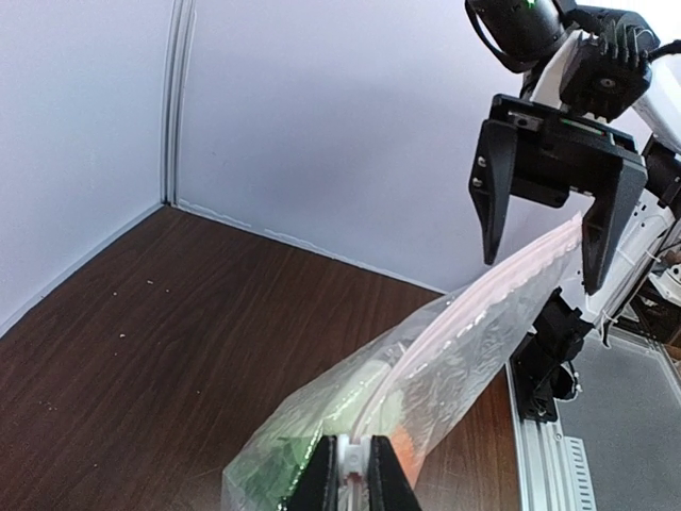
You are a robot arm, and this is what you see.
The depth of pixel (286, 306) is 52.8 cm.
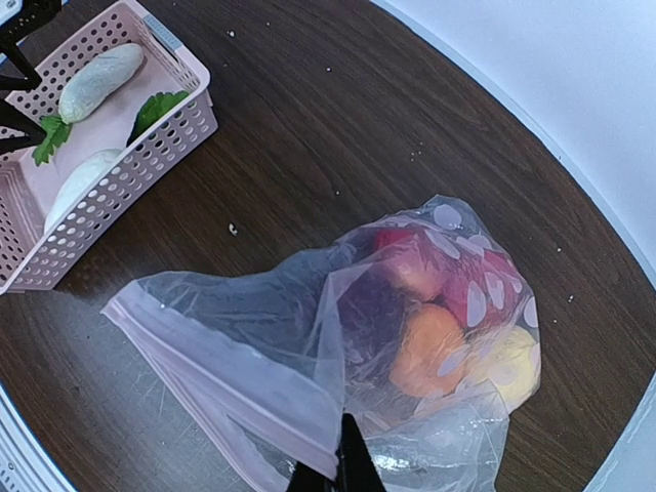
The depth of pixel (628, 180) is 32.2 cm.
